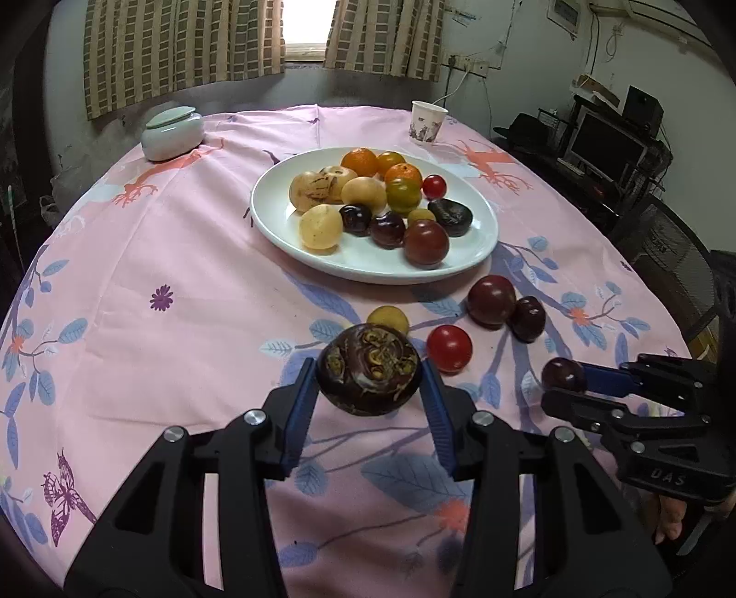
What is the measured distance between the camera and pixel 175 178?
336mm

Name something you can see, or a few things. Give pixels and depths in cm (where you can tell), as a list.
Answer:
- small yellow fruit (388, 319)
- paper cup (428, 122): 46.1 cm
- pink tablecloth (184, 299): 19.7 cm
- smaller dark plum (528, 319): 19.7 cm
- red tomato (450, 348): 17.0 cm
- pale lidded jar (173, 134): 36.6 cm

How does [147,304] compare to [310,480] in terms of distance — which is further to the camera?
[147,304]

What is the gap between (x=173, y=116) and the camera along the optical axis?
1.174 feet

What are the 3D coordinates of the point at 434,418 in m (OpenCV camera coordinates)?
(0.024, 0.045, 0.091)

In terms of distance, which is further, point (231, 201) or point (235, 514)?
point (231, 201)

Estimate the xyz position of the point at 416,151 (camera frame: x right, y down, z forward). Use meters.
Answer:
(0.088, -0.255, 0.465)

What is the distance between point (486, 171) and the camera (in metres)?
0.431

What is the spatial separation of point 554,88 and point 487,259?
5.110 ft

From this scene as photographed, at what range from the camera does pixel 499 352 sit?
199 millimetres

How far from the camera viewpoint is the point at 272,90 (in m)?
0.892

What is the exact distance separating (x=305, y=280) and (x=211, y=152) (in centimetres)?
38.0

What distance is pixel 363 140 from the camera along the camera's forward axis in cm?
47.9

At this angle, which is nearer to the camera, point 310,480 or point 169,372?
point 310,480

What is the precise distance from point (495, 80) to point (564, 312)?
1.393 meters

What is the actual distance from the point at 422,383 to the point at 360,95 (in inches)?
49.26

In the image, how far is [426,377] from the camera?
0.108 meters

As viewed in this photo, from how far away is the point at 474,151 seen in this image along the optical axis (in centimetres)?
49.7
